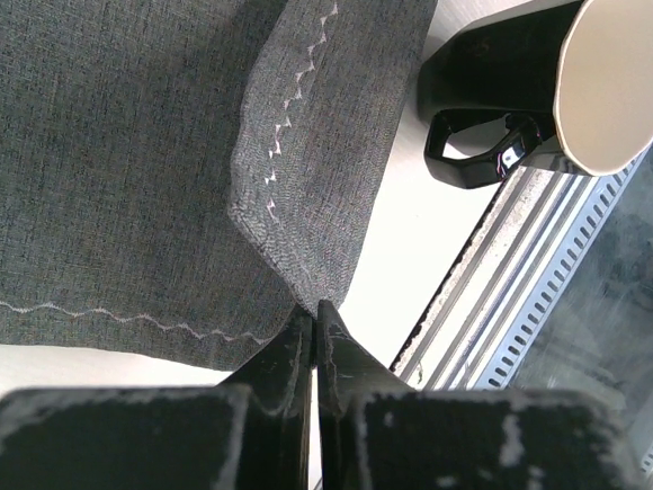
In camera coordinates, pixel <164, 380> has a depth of 25 centimeters.
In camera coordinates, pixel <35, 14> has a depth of 18 centimeters.
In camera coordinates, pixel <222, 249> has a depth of 24 centimeters.
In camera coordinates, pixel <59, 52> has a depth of 19 centimeters.
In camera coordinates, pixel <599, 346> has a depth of 45 centimeters.
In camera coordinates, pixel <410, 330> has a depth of 33 centimeters.
